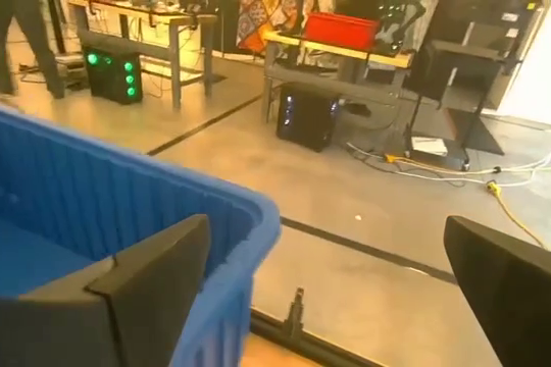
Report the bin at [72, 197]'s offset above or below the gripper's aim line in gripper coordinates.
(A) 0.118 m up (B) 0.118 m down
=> (B)
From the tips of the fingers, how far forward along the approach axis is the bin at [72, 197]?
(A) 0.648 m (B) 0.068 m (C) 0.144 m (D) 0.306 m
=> (D)
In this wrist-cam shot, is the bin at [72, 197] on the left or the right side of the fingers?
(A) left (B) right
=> (A)
